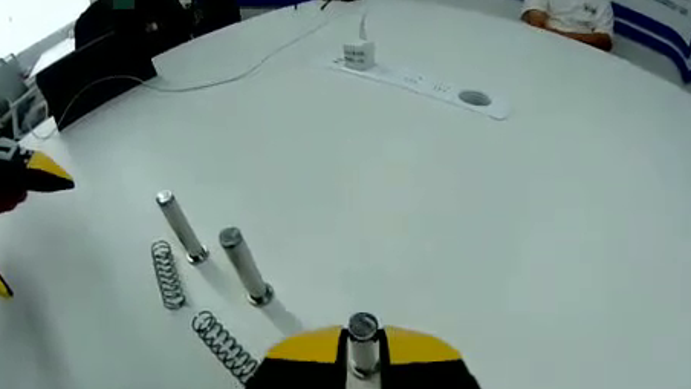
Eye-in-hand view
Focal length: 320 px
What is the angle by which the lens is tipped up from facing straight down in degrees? 47
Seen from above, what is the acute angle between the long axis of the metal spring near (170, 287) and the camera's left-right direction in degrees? 57
